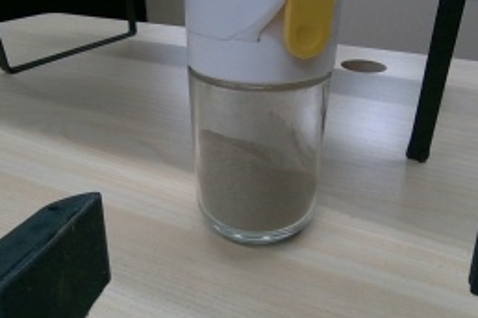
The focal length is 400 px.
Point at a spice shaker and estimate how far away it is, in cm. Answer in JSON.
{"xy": [262, 4], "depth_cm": 14.6}
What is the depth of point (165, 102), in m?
0.37
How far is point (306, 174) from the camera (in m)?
0.20
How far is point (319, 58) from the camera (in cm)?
16.5
